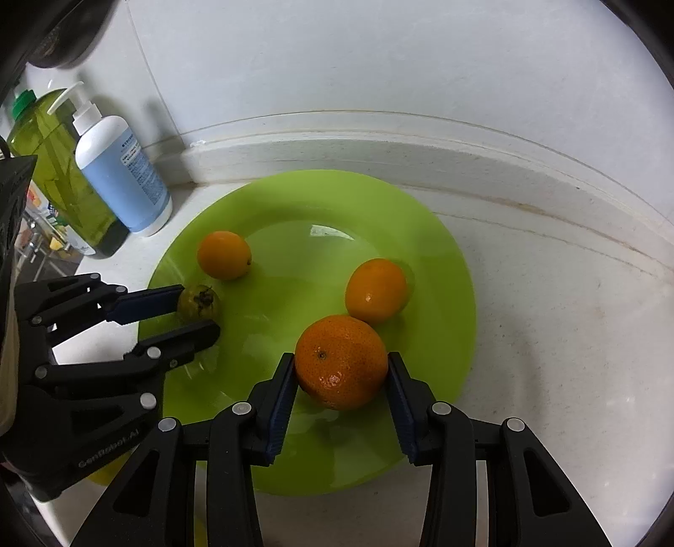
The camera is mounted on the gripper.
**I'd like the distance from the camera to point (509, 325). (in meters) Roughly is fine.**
0.14 m

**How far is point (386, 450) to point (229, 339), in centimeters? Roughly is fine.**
11 cm

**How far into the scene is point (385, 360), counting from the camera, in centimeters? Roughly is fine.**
10 cm

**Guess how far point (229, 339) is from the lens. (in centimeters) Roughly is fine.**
15 cm

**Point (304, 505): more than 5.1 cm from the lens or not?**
yes

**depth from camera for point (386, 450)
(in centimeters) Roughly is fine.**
10 cm

